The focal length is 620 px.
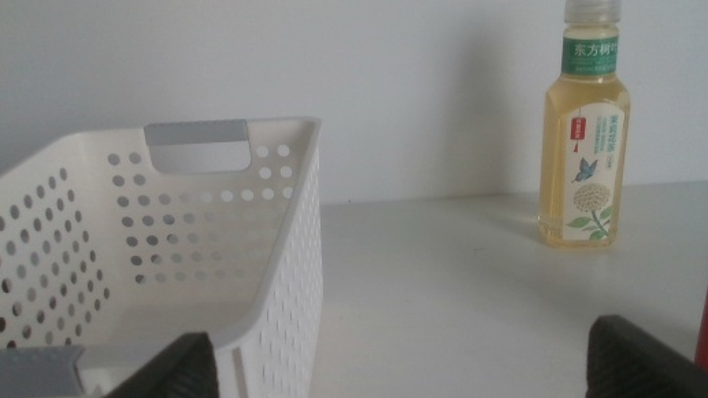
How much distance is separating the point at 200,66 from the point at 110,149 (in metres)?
0.16

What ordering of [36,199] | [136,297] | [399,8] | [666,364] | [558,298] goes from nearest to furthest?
[666,364], [36,199], [558,298], [136,297], [399,8]

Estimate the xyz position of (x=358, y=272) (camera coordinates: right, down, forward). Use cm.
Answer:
(0.3, 6.0, 50.4)

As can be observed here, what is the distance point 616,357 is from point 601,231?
43.1cm

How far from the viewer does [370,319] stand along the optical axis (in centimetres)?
44.0

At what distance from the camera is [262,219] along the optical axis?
1.497 feet

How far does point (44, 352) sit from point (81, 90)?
1.441 ft

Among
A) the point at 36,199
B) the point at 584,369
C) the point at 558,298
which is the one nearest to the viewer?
the point at 584,369

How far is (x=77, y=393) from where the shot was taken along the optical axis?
0.20 m

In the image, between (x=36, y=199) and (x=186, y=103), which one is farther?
(x=186, y=103)

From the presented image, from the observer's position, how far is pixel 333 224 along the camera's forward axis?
595 mm

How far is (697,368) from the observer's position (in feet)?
0.30

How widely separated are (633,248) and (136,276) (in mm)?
397

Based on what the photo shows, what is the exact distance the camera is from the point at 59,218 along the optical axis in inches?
16.91

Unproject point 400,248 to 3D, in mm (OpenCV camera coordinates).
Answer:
(41, 43, 540)

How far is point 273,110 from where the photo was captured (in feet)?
1.96

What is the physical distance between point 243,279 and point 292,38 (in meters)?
0.23

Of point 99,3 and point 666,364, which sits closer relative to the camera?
point 666,364

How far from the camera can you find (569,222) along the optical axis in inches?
19.66

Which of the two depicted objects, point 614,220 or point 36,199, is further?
point 614,220

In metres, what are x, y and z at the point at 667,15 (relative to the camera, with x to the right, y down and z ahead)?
(0.284, -0.166, 0.550)

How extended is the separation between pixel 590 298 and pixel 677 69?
269 millimetres

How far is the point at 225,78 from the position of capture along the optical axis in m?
0.58
